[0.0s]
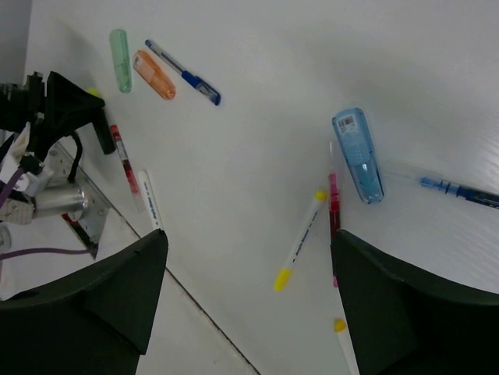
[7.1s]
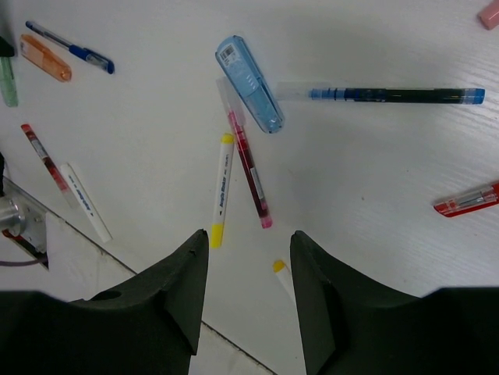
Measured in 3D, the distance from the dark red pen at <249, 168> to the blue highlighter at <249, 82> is 7.4 cm.
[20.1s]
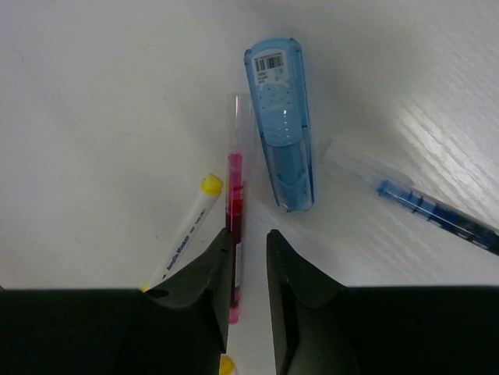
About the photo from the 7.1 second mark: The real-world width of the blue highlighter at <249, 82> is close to 2.4 cm.
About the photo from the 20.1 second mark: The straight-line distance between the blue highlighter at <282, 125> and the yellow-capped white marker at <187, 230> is 9.1 cm.
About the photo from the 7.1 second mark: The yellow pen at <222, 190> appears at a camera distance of 30.5 cm.
